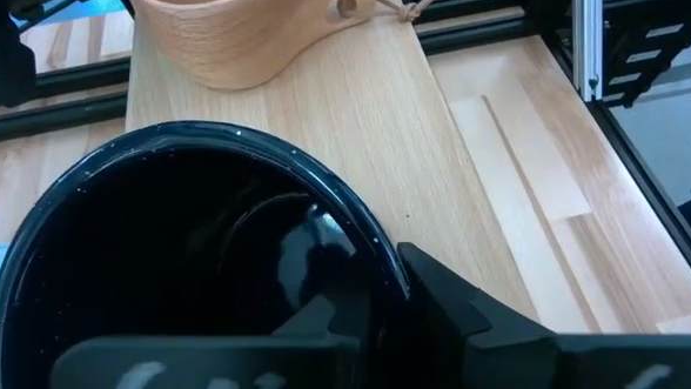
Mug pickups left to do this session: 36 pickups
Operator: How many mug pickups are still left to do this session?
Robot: There are 36 pickups left to do.
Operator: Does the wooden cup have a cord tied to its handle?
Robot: Yes, a thin cord is tied through its handle.
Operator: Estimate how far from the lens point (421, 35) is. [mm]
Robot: 412 millimeters
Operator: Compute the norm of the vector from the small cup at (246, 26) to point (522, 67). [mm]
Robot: 315 millimeters
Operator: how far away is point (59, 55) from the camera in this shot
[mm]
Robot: 426 millimeters
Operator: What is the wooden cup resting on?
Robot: A light wooden board
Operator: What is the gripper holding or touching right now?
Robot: The rim of a dark mug
